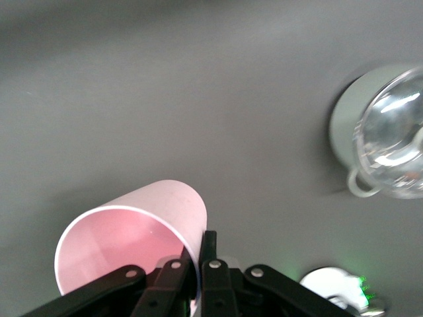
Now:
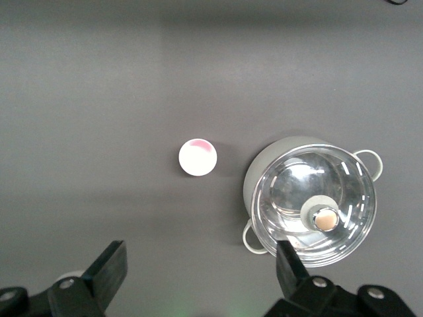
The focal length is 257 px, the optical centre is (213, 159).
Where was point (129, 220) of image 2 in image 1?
[226, 198]
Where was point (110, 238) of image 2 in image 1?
[213, 219]
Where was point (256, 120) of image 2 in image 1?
[328, 64]
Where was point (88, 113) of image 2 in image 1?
[161, 111]
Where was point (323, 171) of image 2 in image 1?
[415, 94]
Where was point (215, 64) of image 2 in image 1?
[271, 20]
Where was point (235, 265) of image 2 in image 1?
[336, 211]
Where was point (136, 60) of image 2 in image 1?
[191, 43]
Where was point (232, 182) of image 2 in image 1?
[316, 134]
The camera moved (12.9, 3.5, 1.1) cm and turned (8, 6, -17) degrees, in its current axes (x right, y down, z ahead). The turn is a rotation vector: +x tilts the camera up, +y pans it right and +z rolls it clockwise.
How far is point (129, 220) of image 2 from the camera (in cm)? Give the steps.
Match in image 1: (226, 198)
Lens distortion: small
Corrected for the turn = (226, 198) rotated by (-8, -6, 17) degrees = (182, 234)
Parallax in x = 182 - 129 = 53 px
Pixels from centre = 182 - 213 = -31 px
Depth = (focal length · move right - pixels from centre · move ahead) / parallax = (257 · 12.9 - (-31) · 1.1) / 53 = (3315.3 - (-34.1)) / 53 = 3349.4 / 53 = 63.2 cm
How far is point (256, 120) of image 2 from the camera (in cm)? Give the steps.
Match in image 1: (328, 64)
Lens distortion: small
Corrected for the turn = (328, 64) rotated by (-8, -6, 17) degrees = (310, 136)
Parallax in x = 310 - 256 = 54 px
Pixels from centre = 310 - 213 = 97 px
Depth = (focal length · move right - pixels from centre · move ahead) / parallax = (257 · 12.9 - 97 · 1.1) / 54 = (3315.3 - 106.7) / 54 = 3208.6 / 54 = 59.4 cm
